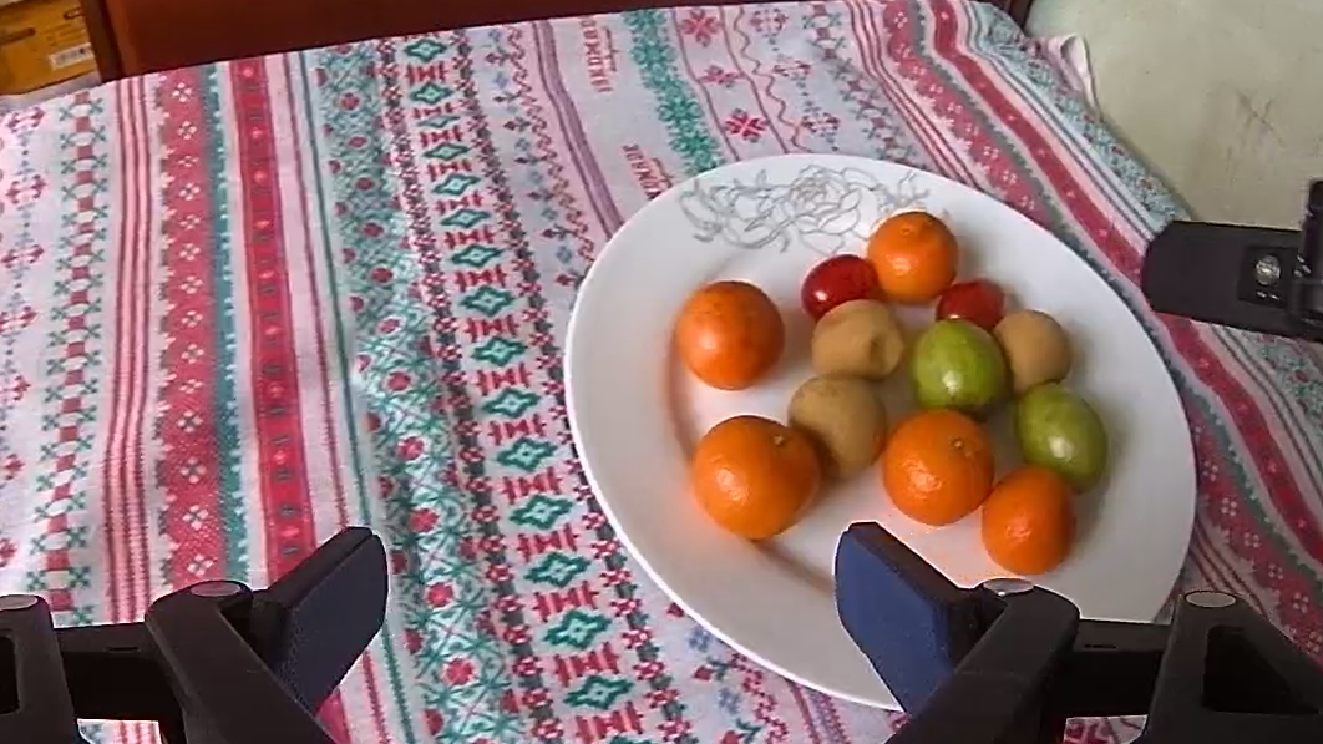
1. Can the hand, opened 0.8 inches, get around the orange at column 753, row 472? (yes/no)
no
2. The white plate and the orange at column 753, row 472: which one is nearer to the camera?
orange
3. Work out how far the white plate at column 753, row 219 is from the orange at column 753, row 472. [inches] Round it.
4
